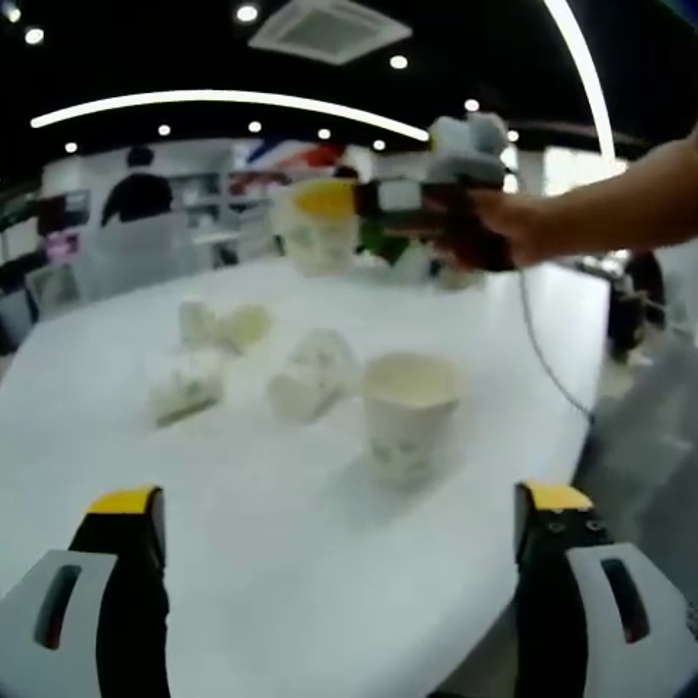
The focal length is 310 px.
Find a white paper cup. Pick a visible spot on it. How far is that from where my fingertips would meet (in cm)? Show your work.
Where the fingertips would meet: at (325, 477), depth ≈ 12.4 cm
White paper cup: at (407, 388), depth ≈ 19.2 cm
Ahead = object depth - fingertip depth = 19.2 - 12.4 = 6.8 cm
Right of the fingertips ≈ 5.1 cm
Down from the fingertips ≈ -3.1 cm
Straight-line distance = √(ahead² + right² + down²) = √(6.8² + 5.1² + (-3.1)²) = 9.0 cm
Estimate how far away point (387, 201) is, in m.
0.215
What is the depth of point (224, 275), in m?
1.015
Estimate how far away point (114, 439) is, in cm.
27.3
